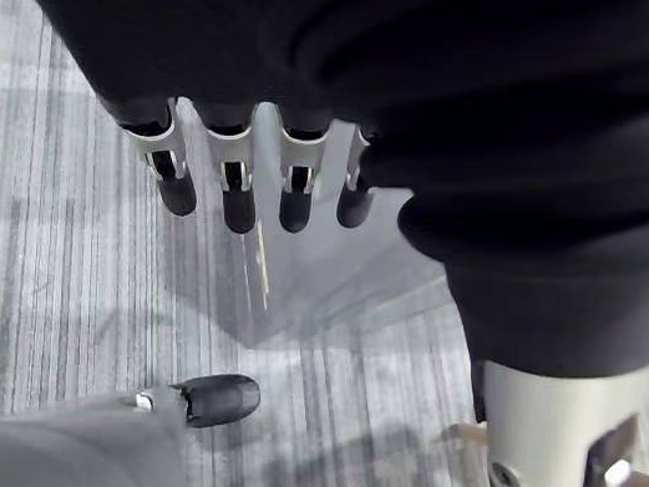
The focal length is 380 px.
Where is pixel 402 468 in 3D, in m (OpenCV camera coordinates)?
(0.117, 0.335, 0.535)

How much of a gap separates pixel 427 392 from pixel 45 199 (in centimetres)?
63.4

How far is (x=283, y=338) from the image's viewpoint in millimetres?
551

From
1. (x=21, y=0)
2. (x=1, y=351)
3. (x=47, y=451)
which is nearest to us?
(x=47, y=451)

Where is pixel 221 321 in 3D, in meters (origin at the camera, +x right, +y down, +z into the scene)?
(-0.151, 0.115, 0.534)

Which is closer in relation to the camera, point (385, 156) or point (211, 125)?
point (385, 156)

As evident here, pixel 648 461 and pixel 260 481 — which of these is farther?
pixel 648 461

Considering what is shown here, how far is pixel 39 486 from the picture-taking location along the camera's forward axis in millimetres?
124

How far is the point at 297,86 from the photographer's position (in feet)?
0.21

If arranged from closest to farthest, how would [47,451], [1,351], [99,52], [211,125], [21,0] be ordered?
1. [99,52]
2. [211,125]
3. [47,451]
4. [1,351]
5. [21,0]

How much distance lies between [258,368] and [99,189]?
34.8 centimetres

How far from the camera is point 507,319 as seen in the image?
0.211 ft

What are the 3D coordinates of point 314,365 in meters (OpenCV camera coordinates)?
(-0.015, 0.184, 0.551)

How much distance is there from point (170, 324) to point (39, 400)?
0.18 m

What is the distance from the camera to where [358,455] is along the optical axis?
1.726 ft

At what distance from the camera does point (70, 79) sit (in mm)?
587

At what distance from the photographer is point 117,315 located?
50.2cm

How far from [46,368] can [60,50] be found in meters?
0.48

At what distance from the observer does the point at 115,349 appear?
1.605 ft

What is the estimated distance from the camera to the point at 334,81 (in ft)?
0.19

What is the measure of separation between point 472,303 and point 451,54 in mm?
41

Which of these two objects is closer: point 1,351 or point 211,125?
point 211,125

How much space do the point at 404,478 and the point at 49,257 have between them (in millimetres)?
594
